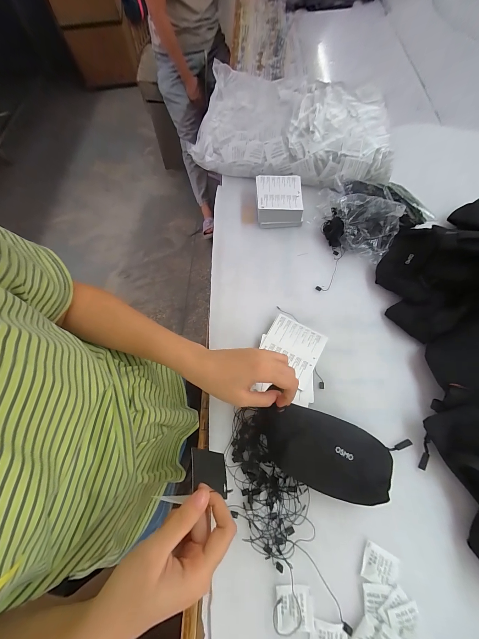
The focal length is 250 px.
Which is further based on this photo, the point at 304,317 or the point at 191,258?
the point at 191,258

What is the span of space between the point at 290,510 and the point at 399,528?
0.144 meters

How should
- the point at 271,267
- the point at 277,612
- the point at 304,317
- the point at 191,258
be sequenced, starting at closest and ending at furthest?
the point at 277,612 < the point at 304,317 < the point at 271,267 < the point at 191,258

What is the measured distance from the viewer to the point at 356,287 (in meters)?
0.480

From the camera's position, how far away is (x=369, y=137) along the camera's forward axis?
0.529 metres

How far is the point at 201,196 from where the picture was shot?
1505 millimetres

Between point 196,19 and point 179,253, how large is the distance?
98.6cm

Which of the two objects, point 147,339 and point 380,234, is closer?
point 147,339

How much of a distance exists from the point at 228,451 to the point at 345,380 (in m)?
0.216

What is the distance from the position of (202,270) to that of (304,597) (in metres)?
1.302

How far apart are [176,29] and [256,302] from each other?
4.484ft

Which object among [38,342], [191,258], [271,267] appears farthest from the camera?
[191,258]

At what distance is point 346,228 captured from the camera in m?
0.483

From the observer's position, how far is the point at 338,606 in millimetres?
302

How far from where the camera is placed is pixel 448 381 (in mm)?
383

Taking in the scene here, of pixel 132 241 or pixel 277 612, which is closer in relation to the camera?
pixel 277 612

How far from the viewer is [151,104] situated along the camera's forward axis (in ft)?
4.588

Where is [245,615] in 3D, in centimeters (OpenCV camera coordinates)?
(0.7, 35.3, 30.3)

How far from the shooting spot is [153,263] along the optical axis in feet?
4.775

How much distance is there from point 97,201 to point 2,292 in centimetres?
195.8

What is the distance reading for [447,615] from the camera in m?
0.297

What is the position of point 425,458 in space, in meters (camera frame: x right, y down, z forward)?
(0.267, 0.199, 0.364)

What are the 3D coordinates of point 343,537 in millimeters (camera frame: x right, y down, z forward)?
(135, 281, 329)
